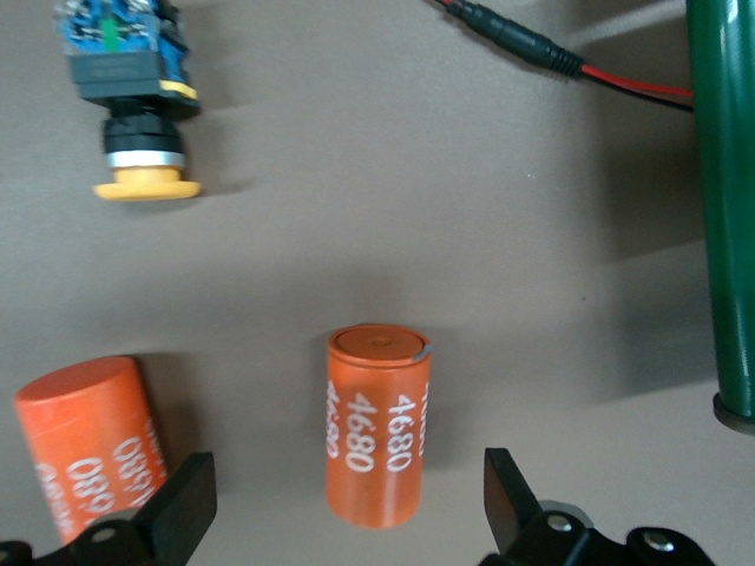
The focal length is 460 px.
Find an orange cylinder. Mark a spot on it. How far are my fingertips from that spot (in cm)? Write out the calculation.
Where the fingertips would meet: at (352, 460), depth ≈ 16.4 cm
Orange cylinder: at (379, 362), depth ≈ 17.8 cm
Forward = object depth - fingertip depth = 17.8 - 16.4 = 1.4 cm
Right of the fingertips ≈ 1.0 cm
Down from the fingertips ≈ -3.3 cm
Distance = sqrt(forward^2 + right^2 + down^2) = sqrt(1.4^2 + 1.0^2 + (-3.3)^2) = 3.7 cm
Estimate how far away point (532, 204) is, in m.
0.204
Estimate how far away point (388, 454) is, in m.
0.186
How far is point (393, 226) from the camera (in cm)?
20.8
